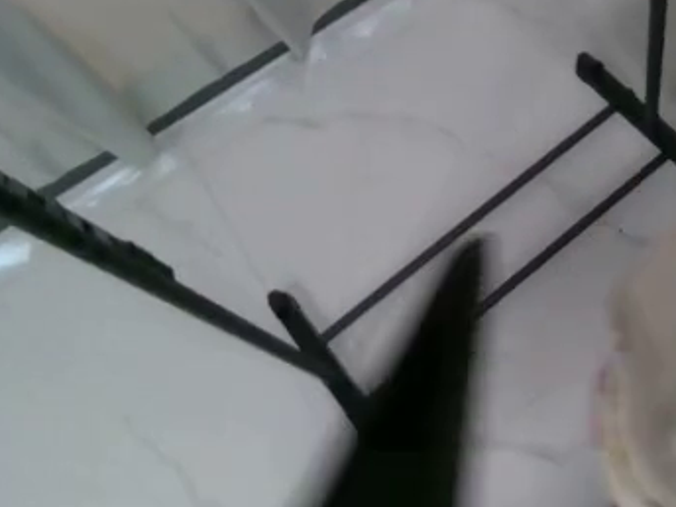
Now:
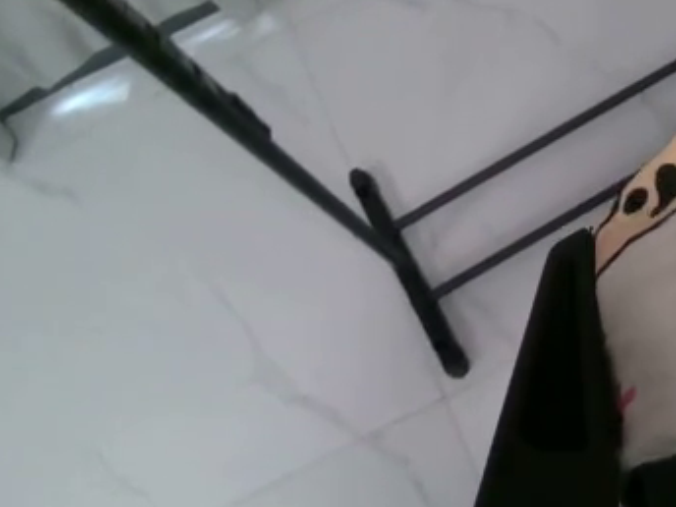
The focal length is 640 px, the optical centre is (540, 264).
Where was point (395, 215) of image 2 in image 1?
[320, 329]
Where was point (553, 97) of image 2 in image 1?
[456, 191]
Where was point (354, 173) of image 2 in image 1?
[273, 296]
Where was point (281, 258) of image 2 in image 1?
[209, 393]
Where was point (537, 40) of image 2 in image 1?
[433, 141]
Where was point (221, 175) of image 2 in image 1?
[136, 320]
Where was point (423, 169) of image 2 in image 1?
[341, 278]
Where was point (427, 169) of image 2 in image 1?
[345, 280]
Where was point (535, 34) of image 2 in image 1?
[431, 136]
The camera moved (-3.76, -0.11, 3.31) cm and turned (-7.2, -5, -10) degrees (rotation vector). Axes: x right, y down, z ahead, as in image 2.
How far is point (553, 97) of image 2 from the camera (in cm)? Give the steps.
Match in image 1: (456, 191)
Lens distortion: small
With the camera's turn undone = (456, 191) rotated by (7.2, 5, 10) degrees = (532, 100)
Disparity in x = 532 - 553 = -21 px
Pixels from centre = 532 - 540 = -8 px
Depth = (focal length × move right - pixels from centre × move ahead) / disparity = (640 × (-3.76) - (-8) × 3.31) / (-21) = (-2406.4 - (-26.48)) / (-21) = -2379.92 / (-21) = 113.3 cm
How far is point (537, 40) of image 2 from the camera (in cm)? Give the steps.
Match in image 1: (433, 141)
Lens distortion: small
With the camera's turn undone = (433, 141) rotated by (7.2, 5, 10) degrees = (517, 45)
Disparity in x = 517 - 537 = -20 px
Pixels from centre = 517 - 540 = -23 px
Depth = (focal length × move right - pixels from centre × move ahead) / disparity = (640 × (-3.76) - (-23) × 3.31) / (-20) = (-2406.4 - (-76.13)) / (-20) = -2330.27 / (-20) = 116.5 cm
